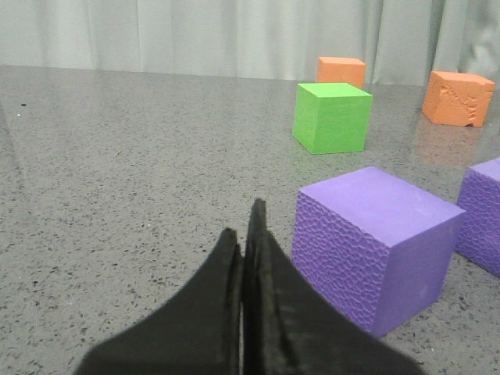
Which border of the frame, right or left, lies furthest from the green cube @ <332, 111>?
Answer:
Left.
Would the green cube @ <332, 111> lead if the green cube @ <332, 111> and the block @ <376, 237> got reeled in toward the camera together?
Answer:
No.
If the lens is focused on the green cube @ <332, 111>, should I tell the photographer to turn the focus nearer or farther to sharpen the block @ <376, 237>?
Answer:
Nearer.
